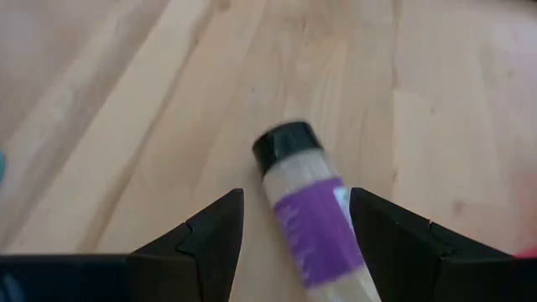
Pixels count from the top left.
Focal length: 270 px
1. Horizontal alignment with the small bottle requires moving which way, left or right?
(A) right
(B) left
(A) right
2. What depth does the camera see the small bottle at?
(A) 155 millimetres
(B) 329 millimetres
(A) 155 millimetres
